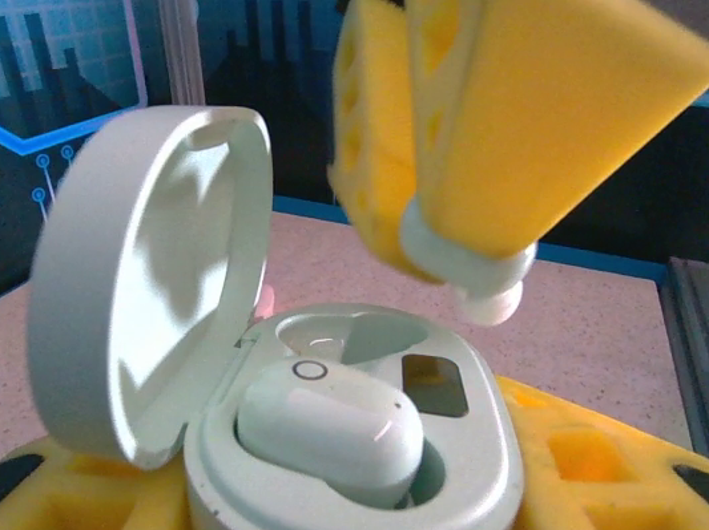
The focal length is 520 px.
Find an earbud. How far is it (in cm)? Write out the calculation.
Position in the image: (315, 417)
Edge pixels: (248, 387), (419, 463)
Span in the image = √((419 − 248)² + (463 − 387)²) = 187 px
Actual span ≈ 2.1 cm
Distance = focal length × actual span / span in the image = 520 × 2.1 / 187 = 5.8 cm
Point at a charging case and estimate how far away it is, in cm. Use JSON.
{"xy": [148, 351], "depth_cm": 6.8}
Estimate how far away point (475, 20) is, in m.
0.061
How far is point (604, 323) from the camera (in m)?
0.544
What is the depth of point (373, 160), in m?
0.091
